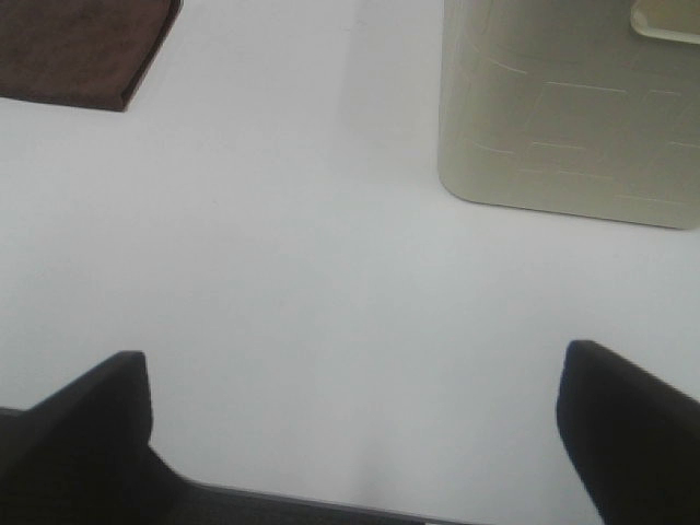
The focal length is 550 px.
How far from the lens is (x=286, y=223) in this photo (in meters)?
0.408

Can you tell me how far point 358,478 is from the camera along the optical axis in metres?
0.311

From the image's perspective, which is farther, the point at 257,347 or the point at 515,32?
the point at 257,347

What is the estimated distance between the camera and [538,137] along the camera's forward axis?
0.343 m

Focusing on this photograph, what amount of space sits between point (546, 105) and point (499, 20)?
60mm

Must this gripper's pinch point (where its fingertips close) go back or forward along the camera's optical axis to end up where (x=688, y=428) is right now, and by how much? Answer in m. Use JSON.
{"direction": "back", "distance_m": 0.038}

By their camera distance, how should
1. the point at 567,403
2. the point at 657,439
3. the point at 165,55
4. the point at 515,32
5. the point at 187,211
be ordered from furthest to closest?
the point at 165,55 > the point at 187,211 > the point at 515,32 > the point at 567,403 > the point at 657,439

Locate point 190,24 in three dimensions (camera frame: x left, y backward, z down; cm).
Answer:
(15.4, -53.5, -21.2)

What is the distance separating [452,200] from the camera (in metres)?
0.425

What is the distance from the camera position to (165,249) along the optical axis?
391 millimetres

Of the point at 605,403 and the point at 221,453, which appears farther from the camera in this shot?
the point at 221,453

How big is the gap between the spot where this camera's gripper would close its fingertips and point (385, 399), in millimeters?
226

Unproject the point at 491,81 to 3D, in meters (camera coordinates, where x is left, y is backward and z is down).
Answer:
(-0.082, -0.319, -0.094)

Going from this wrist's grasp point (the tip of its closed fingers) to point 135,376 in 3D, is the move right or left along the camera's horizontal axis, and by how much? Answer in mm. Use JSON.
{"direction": "left", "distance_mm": 44}

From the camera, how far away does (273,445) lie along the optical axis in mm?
319

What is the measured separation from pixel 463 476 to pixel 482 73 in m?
0.232

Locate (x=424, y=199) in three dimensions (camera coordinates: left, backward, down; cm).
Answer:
(-5.8, -42.5, -3.4)

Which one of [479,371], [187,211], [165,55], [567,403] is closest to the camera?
[567,403]

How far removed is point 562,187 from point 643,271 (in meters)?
0.085

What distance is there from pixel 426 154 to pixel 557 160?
0.397 ft

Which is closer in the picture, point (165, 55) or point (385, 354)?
point (385, 354)

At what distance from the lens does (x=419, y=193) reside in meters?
0.429

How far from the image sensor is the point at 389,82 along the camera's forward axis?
0.501m

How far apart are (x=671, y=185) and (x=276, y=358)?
280 millimetres

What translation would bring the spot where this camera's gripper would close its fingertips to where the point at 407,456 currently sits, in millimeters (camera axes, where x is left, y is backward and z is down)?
(-33, -198, 92)

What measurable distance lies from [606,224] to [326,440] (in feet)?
0.852

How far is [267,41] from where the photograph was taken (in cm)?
52.7
